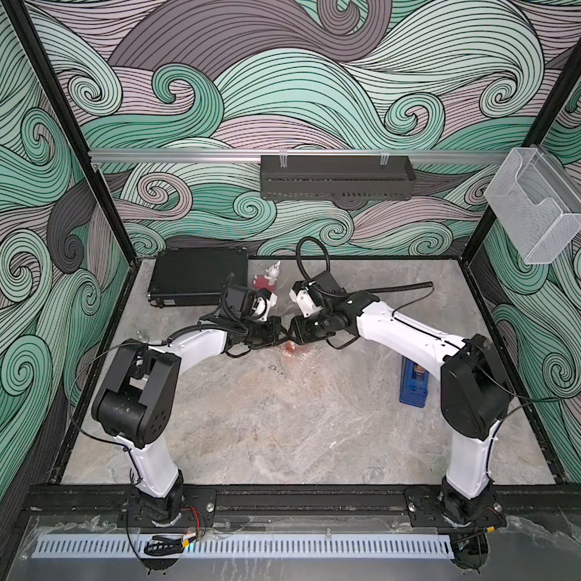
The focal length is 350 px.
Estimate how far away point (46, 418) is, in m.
0.83
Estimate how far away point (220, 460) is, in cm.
81.5
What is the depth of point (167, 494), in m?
0.64
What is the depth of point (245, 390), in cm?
92.4
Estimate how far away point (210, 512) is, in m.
0.74
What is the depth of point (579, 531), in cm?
70.9
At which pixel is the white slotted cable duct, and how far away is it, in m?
(45, 545), 0.709 m
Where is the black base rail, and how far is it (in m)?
(46, 507), 0.761 m
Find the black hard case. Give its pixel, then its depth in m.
(177, 279), 1.163 m
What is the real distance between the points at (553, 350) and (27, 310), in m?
1.26
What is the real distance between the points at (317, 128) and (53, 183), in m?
0.68
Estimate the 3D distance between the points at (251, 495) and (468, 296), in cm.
87.1
